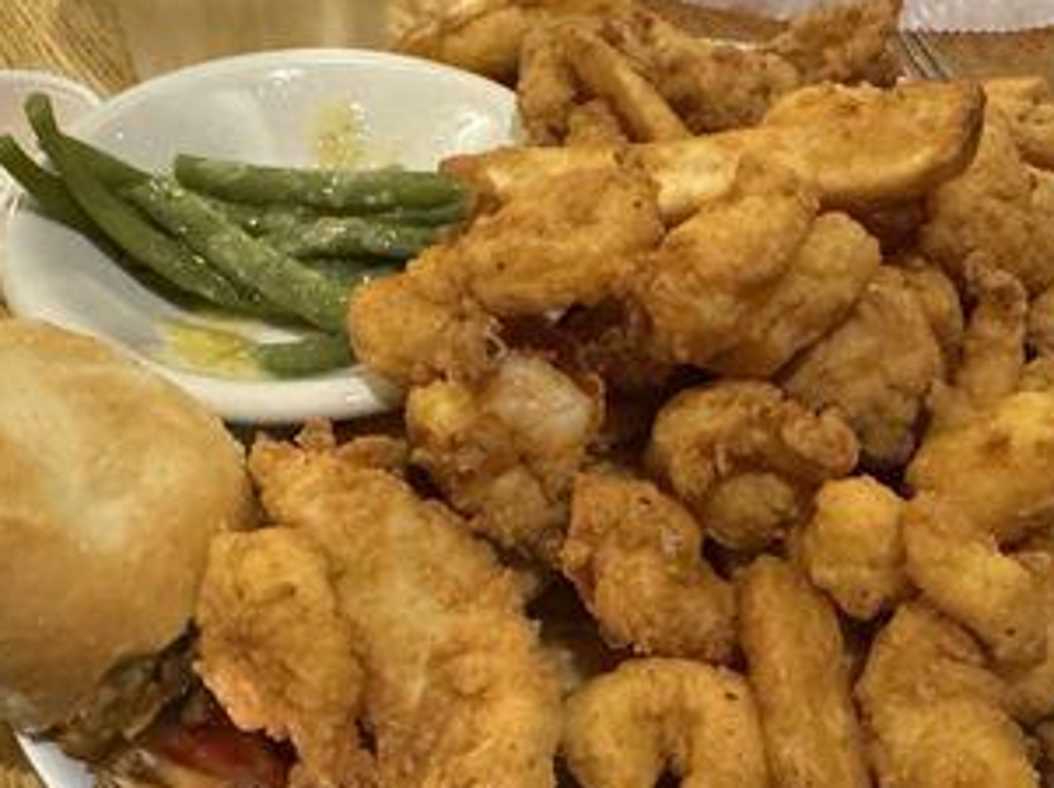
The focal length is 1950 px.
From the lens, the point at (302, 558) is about 332 millimeters away.
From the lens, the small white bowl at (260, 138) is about 459 millimeters away.
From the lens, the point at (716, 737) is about 332 millimeters away.
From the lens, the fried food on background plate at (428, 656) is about 333 millimeters away.
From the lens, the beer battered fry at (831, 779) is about 328 millimeters away.
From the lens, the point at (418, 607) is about 337 millimeters away.
